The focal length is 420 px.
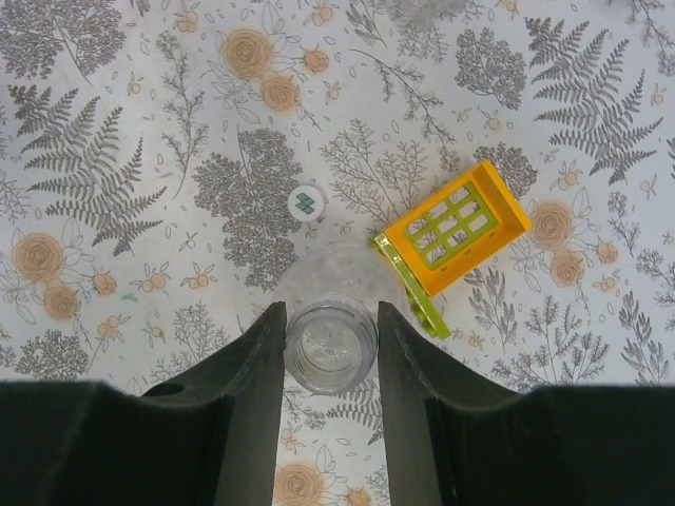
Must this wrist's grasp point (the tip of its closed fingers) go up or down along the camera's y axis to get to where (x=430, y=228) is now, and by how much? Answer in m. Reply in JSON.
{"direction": "up", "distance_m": 0.044}

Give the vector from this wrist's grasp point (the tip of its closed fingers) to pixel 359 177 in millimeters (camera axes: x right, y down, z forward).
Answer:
(19, -85, 193)

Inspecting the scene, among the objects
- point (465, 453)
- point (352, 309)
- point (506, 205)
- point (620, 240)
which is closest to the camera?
point (465, 453)

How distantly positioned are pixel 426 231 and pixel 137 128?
0.25 meters

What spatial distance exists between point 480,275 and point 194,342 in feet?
0.81

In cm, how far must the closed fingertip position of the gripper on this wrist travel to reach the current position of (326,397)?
22.9

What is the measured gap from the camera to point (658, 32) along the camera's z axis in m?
0.34

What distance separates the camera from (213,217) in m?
0.34

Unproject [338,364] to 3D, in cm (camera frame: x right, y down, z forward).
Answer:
(0.0, 3.4, 13.2)

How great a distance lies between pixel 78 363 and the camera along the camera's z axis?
344mm

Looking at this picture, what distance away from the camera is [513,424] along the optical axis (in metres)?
0.04

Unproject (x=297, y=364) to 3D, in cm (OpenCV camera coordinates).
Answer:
(-1.3, 3.4, 13.2)

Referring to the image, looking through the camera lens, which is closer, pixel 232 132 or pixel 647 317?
pixel 232 132

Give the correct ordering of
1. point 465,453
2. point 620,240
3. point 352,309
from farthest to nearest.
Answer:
point 620,240 → point 352,309 → point 465,453

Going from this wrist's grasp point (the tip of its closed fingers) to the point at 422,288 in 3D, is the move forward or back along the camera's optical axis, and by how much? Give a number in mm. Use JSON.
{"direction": "forward", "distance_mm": 181}

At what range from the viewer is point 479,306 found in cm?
35.4

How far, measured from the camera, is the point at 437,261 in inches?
13.61

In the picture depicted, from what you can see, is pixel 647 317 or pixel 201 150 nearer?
pixel 201 150

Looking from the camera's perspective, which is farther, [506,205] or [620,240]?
[620,240]

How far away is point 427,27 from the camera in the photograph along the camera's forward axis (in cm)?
33.5

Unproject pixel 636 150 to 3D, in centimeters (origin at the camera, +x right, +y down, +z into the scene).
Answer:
(25.5, -9.2, 35.0)

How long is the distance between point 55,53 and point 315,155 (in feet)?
0.73

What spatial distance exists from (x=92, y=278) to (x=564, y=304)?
401 mm

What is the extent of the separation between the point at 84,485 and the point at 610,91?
16.92 inches

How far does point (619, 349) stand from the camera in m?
0.36

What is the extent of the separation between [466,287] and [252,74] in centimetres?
24.9

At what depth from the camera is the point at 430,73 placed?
1.109ft
